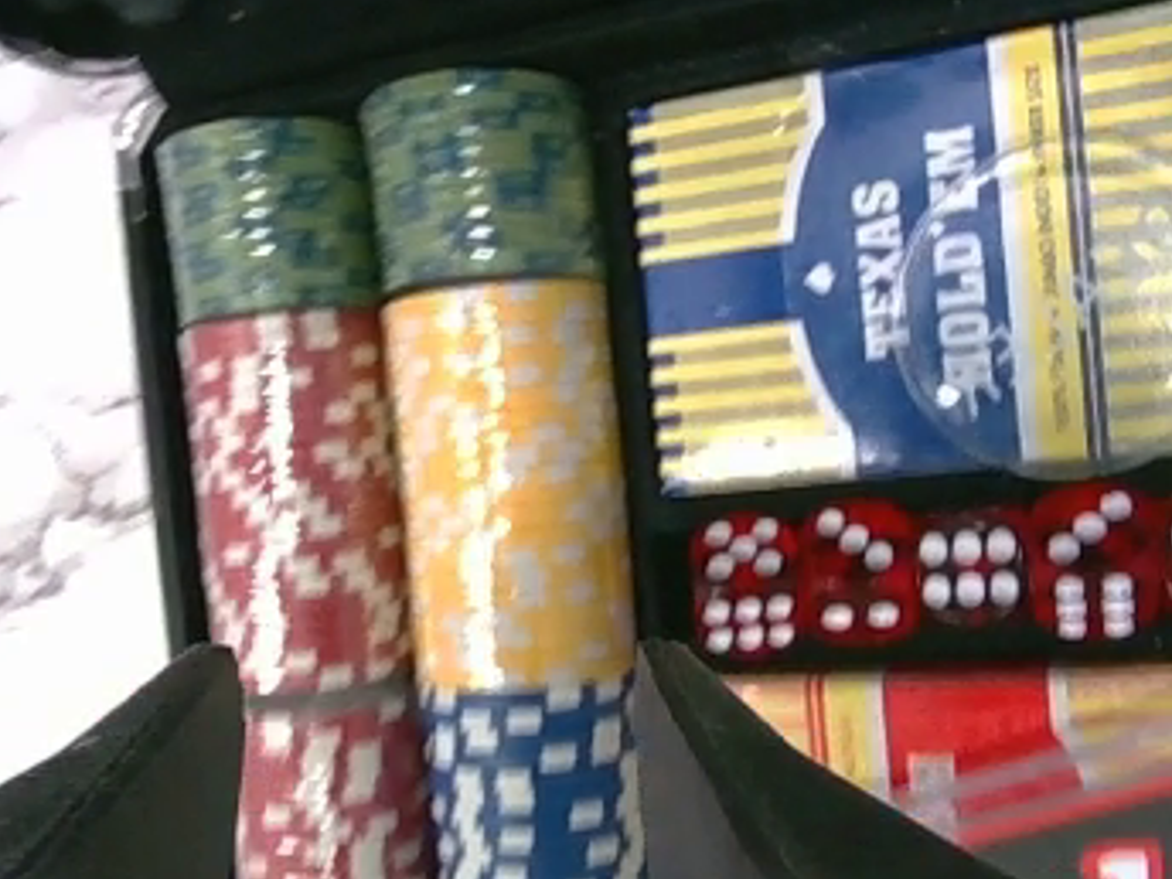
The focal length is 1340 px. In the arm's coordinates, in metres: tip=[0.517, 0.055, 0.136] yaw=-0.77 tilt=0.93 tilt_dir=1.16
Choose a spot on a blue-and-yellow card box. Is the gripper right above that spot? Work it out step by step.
Blue-and-yellow card box: at (781, 192)
Going straight down, the gripper lands at: (679, 599)
Offset right in the image ≈ 0.019 m
Offset up in the image ≈ 0.067 m
Image right, in the arm's axes = (cos(yaw), sin(yaw)) = (cos(-0.77), sin(-0.77)) = (0.718, -0.696)
Image up, in the arm's axes = (-sin(yaw), cos(yaw)) = (0.696, 0.718)
Move = offset right × image right + offset up × image up = 0.019 × (0.718, -0.696) + 0.067 × (0.696, 0.718) = (0.060, 0.035) m
New position = tip + move = (0.517, 0.055) + (0.060, 0.035) = (0.577, 0.090) m
Distance to move = √(0.060² + 0.035²) = 0.069 m
Lined up (within 0.02 m)? 0.069 ≥ 0.02, so no
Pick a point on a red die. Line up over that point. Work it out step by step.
Red die: at (744, 550)
Going straight down, the gripper lands at: (679, 599)
Offset right in the image ≈ 0.011 m
Offset up in the image ≈ 0.009 m
Image right, in the arm's axes = (cos(yaw), sin(yaw)) = (cos(-0.77), sin(-0.77)) = (0.718, -0.696)
Image up, in the arm's axes = (-sin(yaw), cos(yaw)) = (0.696, 0.718)
Move = offset right × image right + offset up × image up = 0.011 × (0.718, -0.696) + 0.009 × (0.696, 0.718) = (0.014, -0.001) m
New position = tip + move = (0.517, 0.055) + (0.014, -0.001) = (0.531, 0.054) m
Distance to move = √(0.014² + (-0.001)²) = 0.014 m
Lined up before the move (within 0.02 m)? 0.014 < 0.02, so yes
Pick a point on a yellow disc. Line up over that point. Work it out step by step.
Yellow disc: at (502, 362)
Going straight down, the gripper lands at: (679, 599)
Offset right in the image ≈ -0.024 m
Offset up in the image ≈ 0.039 m
Image right, in the arm's axes = (cos(yaw), sin(yaw)) = (cos(-0.77), sin(-0.77)) = (0.718, -0.696)
Image up, in the arm's axes = (-sin(yaw), cos(yaw)) = (0.696, 0.718)
Move = offset right × image right + offset up × image up = -0.024 × (0.718, -0.696) + 0.039 × (0.696, 0.718) = (0.010, 0.045) m
New position = tip + move = (0.517, 0.055) + (0.010, 0.045) = (0.527, 0.100) m
Distance to move = √(0.010² + 0.045²) = 0.046 m
Lined up before the move (within 0.02 m)? 0.046 ≥ 0.02, so no
